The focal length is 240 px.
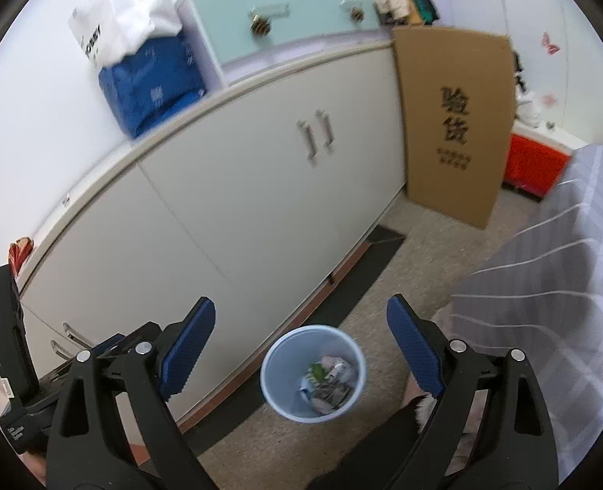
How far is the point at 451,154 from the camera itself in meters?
0.752

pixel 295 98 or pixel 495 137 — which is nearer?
pixel 295 98

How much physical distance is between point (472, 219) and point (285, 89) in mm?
944

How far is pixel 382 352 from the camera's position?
0.698 meters

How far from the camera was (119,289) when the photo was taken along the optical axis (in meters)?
0.353

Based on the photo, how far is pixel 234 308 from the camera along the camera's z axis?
0.597m

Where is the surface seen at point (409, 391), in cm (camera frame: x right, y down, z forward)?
(30.3, 41.7, 52.7)

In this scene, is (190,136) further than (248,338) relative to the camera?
No

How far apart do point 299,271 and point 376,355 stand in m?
0.380

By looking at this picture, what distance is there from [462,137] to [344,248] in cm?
62.8

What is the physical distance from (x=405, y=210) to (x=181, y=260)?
0.990 meters

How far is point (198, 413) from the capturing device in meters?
0.667

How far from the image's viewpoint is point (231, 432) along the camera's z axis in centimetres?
62.5

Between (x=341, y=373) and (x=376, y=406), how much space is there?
166 millimetres

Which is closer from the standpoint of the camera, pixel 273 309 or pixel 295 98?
pixel 295 98

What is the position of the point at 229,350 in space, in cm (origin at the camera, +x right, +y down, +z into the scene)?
(-21.6, 32.1, 65.1)

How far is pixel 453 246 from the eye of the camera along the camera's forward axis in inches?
33.83

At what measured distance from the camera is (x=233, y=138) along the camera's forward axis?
16.14 inches

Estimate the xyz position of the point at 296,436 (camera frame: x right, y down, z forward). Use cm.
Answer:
(-1.7, 61.6, 58.1)

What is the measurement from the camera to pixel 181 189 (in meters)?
0.381

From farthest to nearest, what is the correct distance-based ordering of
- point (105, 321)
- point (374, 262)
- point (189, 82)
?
point (374, 262) → point (189, 82) → point (105, 321)

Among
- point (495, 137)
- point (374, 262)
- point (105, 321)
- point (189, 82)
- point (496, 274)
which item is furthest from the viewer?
point (374, 262)

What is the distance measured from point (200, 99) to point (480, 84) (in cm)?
83.8
